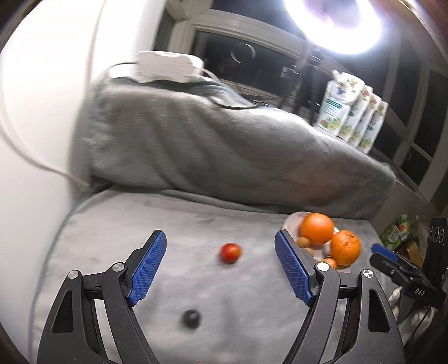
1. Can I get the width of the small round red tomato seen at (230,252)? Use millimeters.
Roughly 34 millimeters
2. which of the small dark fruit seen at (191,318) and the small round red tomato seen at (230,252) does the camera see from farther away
The small round red tomato
